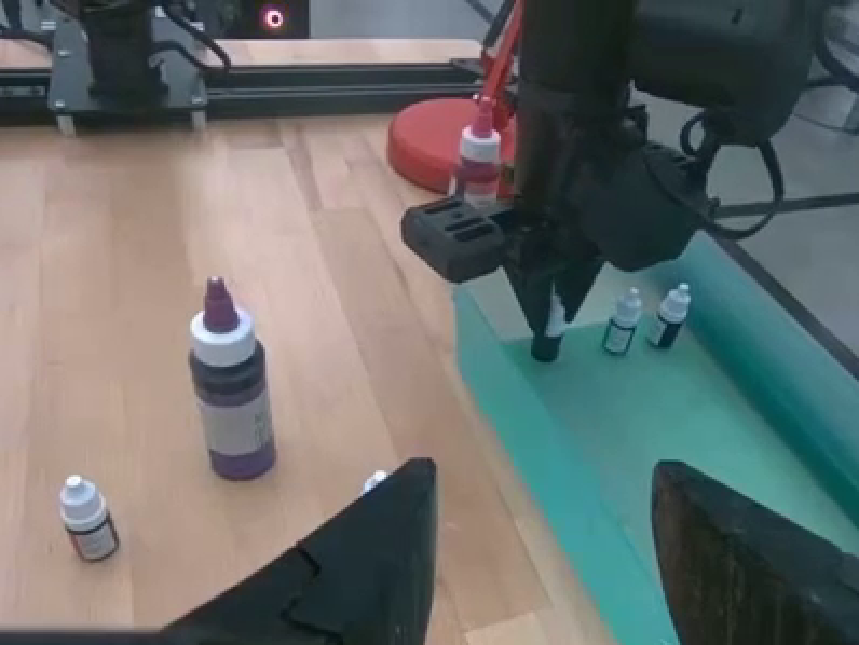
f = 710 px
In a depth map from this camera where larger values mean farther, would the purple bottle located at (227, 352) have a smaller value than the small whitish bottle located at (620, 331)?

yes

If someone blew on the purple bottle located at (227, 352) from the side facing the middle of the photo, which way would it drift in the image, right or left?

left

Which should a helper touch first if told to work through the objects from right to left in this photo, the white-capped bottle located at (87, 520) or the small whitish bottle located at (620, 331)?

the small whitish bottle

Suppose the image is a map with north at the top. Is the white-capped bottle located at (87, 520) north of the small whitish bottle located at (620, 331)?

no

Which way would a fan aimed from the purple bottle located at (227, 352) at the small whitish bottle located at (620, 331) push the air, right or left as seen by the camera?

right

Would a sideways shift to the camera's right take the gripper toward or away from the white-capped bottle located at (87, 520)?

away from

